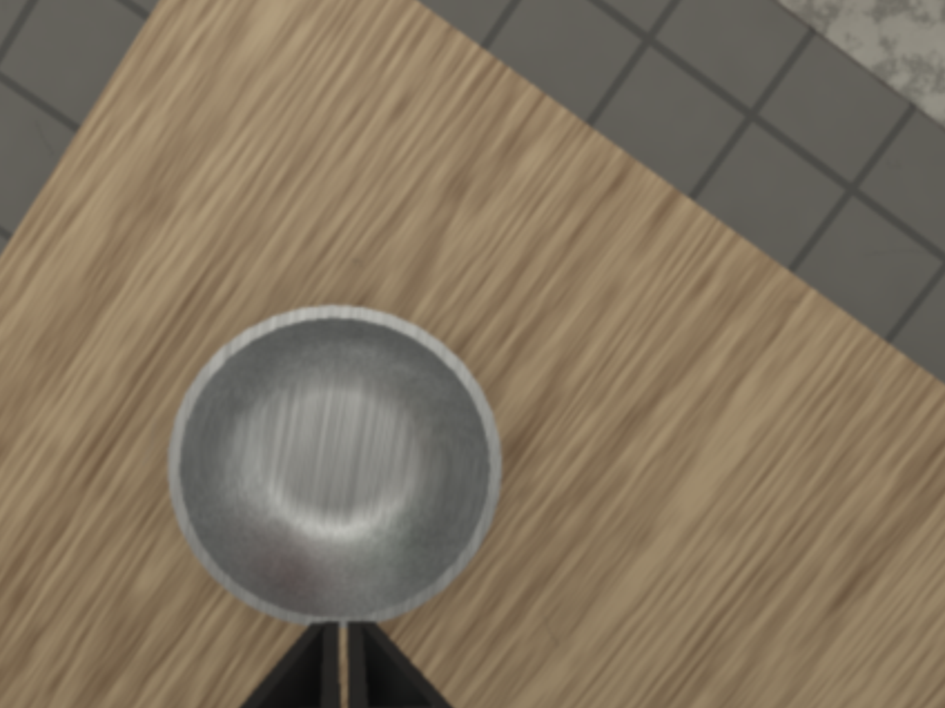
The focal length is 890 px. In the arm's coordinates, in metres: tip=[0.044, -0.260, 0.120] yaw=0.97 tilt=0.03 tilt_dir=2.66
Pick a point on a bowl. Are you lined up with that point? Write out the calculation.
Bowl: at (335, 466)
Where the gripper would land: (341, 426)
Gap right in the picture ≈ -0.002 m
Gap up in the picture ≈ -0.011 m
Picture right, in the arm's axes = (cos(yaw), sin(yaw)) = (cos(0.97), sin(0.97)) = (0.565, 0.825)
Picture up, in the arm's axes = (-sin(yaw), cos(yaw)) = (-0.825, 0.565)
Move = gap right × picture right + gap up × picture up = -0.002 × (0.565, 0.825) + (-0.011) × (-0.825, 0.565) = (0.008, -0.008) m
Goal = tip + move = (0.044, -0.260) + (0.008, -0.008) = (0.052, -0.268) m
Distance to move = √(0.008² + (-0.008)²) = 0.011 m
Lined up (within 0.02 m)? 0.011 < 0.02, so yes
